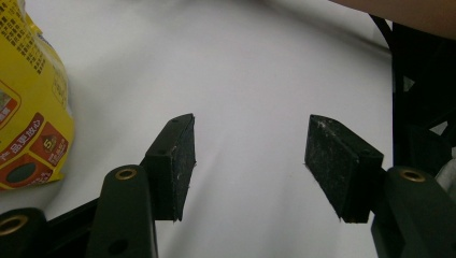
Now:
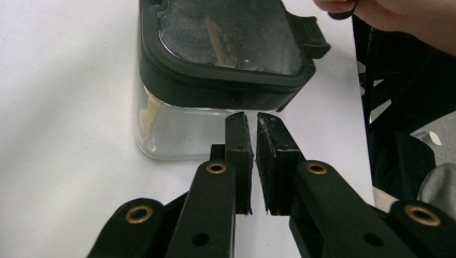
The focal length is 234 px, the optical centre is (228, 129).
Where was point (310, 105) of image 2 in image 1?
[339, 87]
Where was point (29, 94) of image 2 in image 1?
[132, 50]
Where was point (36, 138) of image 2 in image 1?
[135, 77]
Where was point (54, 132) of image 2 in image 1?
[146, 75]
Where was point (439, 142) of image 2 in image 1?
out of view
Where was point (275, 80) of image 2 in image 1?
moved
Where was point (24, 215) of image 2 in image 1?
[127, 120]
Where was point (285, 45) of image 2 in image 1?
moved
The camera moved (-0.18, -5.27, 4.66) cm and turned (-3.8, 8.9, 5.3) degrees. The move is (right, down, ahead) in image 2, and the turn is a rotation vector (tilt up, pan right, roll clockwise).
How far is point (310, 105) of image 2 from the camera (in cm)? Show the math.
Same point in image 1: (339, 87)
Lens distortion: small
Without the rotation = (339, 87) rotated by (3.8, -8.9, -5.3) degrees = (294, 66)
Shift in y = 66 − 105 = -39 px
Pixels from centre = 66 − 129 = -63 px
Depth = (focal length × move down − pixels from centre × move ahead) ÷ shift = (234 × (-5.27) − (-63) × 4.66) ÷ (-39) = (-1233.18 − (-293.58)) ÷ (-39) = -939.6 ÷ (-39) = 24.1 cm
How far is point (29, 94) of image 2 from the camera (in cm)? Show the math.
Same point in image 1: (132, 50)
Lens distortion: small
Without the rotation = (132, 50) rotated by (3.8, -8.9, -5.3) degrees = (74, 37)
Shift in y = 37 − 94 = -57 px
Pixels from centre = 37 − 129 = -92 px
Depth = (focal length × move down − pixels from centre × move ahead) ÷ shift = (234 × (-5.27) − (-92) × 4.66) ÷ (-57) = (-1233.18 − (-428.72)) ÷ (-57) = -804.46 ÷ (-57) = 14.1 cm
